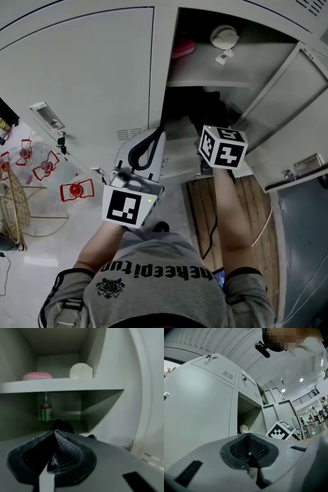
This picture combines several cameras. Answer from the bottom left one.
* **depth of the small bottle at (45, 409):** 376 mm.
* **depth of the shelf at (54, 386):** 109 mm.
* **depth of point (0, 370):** 87 mm.
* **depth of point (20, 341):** 131 mm.
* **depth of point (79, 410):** 487 mm.
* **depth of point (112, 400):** 186 mm.
